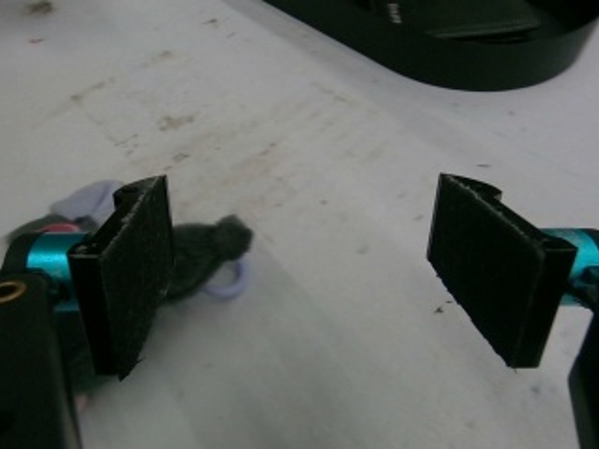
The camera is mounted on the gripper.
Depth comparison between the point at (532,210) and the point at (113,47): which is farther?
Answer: The point at (113,47)
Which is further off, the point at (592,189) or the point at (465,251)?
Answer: The point at (592,189)
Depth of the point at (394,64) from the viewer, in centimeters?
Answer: 25.8 cm
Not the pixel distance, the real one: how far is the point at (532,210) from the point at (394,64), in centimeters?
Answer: 12.3 cm
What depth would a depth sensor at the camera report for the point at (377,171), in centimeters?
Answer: 21.0 cm
